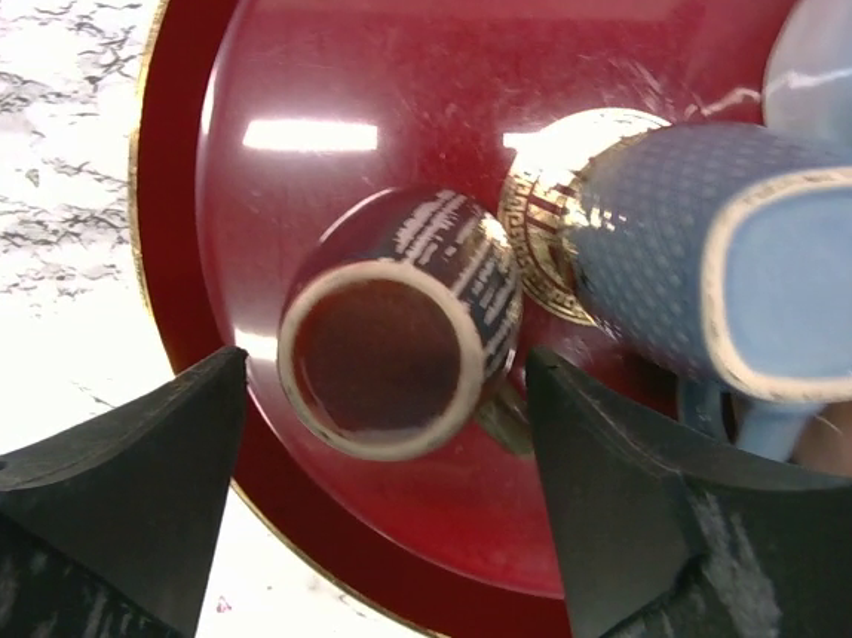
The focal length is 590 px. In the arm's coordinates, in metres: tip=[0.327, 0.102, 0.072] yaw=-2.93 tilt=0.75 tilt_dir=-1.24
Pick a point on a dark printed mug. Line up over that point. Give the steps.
Dark printed mug: pixel (397, 349)
Going straight down, the gripper lands at: (383, 362)
Error right in the image ≈ 0.008 m
Error up in the image ≈ 0.012 m
Image right, in the arm's axes = (cos(yaw), sin(yaw)) = (cos(-2.93), sin(-2.93)) = (-0.978, -0.210)
Image up, in the arm's axes = (-sin(yaw), cos(yaw)) = (0.210, -0.978)
Move = error right * image right + error up * image up = 0.008 * (-0.978, -0.210) + 0.012 * (0.210, -0.978) = (-0.005, -0.013) m
Goal = tip + move = (0.327, 0.102) + (-0.005, -0.013) = (0.322, 0.089) m
Length of the move = sqrt((-0.005)^2 + (-0.013)^2) = 0.014 m
Lined up already (within 0.02 m)? 0.014 < 0.02, so yes
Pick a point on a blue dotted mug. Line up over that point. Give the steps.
Blue dotted mug: pixel (701, 260)
Going straight down, the gripper lands at: (383, 362)
Error right in the image ≈ 0.063 m
Error up in the image ≈ 0.028 m
Image right, in the arm's axes = (cos(yaw), sin(yaw)) = (cos(-2.93), sin(-2.93)) = (-0.978, -0.210)
Image up, in the arm's axes = (-sin(yaw), cos(yaw)) = (0.210, -0.978)
Move = error right * image right + error up * image up = 0.063 * (-0.978, -0.210) + 0.028 * (0.210, -0.978) = (-0.056, -0.041) m
Goal = tip + move = (0.327, 0.102) + (-0.056, -0.041) = (0.271, 0.061) m
Length of the move = sqrt((-0.056)^2 + (-0.041)^2) = 0.069 m
Lined up already (within 0.02 m)? 0.069 >= 0.02, so no
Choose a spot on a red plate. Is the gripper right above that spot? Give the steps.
Red plate: pixel (376, 60)
Going straight down, the gripper lands at: (383, 362)
Error right in the image ≈ -0.009 m
Error up in the image ≈ 0.087 m
Image right, in the arm's axes = (cos(yaw), sin(yaw)) = (cos(-2.93), sin(-2.93)) = (-0.978, -0.210)
Image up, in the arm's axes = (-sin(yaw), cos(yaw)) = (0.210, -0.978)
Move = error right * image right + error up * image up = -0.009 * (-0.978, -0.210) + 0.087 * (0.210, -0.978) = (0.027, -0.083) m
Goal = tip + move = (0.327, 0.102) + (0.027, -0.083) = (0.354, 0.019) m
Length of the move = sqrt(0.027^2 + (-0.083)^2) = 0.087 m
Lined up (within 0.02 m)? 0.087 >= 0.02, so no
